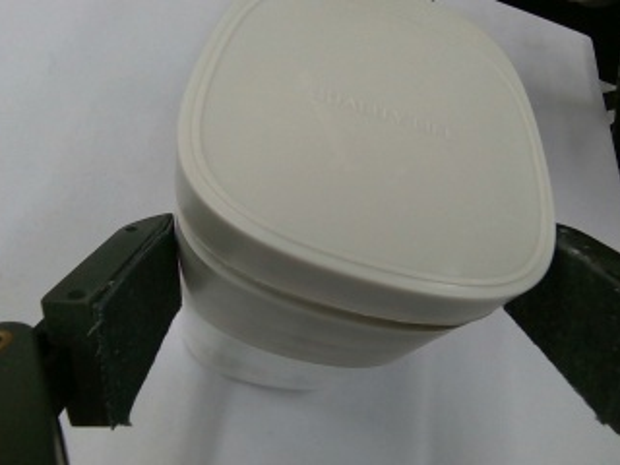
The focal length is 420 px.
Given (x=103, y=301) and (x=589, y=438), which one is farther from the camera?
(x=589, y=438)

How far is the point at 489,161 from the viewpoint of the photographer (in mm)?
80

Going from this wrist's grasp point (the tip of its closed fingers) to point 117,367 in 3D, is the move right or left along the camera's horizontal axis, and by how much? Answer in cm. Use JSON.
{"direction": "left", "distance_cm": 4.0}

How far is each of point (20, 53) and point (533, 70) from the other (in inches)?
12.59

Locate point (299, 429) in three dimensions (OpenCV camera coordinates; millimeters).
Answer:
(-4, 76, 162)

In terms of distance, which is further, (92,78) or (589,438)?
(92,78)

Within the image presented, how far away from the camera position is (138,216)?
185 millimetres

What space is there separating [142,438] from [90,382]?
98 mm

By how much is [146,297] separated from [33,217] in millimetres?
128

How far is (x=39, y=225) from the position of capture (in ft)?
0.57

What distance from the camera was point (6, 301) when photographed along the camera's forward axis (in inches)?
6.18

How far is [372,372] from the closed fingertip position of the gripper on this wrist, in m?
0.09

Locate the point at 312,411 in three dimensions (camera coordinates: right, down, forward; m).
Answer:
(0.001, 0.071, 0.166)

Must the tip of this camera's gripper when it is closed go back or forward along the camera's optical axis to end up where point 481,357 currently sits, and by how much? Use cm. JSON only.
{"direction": "forward", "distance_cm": 8.2}

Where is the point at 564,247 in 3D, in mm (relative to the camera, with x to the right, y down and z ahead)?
(49, 3, 82)

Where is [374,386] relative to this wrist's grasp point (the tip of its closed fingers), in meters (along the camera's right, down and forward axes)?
(0.020, 0.062, 0.064)

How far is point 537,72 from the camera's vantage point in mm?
300

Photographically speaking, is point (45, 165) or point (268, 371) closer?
point (268, 371)

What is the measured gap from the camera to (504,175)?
79 millimetres

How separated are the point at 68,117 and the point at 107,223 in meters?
0.06

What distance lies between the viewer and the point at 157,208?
0.19 meters

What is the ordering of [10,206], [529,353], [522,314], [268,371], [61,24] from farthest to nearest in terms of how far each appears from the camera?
[61,24] > [529,353] > [10,206] > [268,371] > [522,314]

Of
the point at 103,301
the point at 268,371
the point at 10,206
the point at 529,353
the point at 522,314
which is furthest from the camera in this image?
the point at 529,353

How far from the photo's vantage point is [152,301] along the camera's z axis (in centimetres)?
8.3

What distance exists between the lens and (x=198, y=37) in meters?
0.24

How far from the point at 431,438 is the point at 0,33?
0.28 meters

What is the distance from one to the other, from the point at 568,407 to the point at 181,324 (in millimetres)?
177
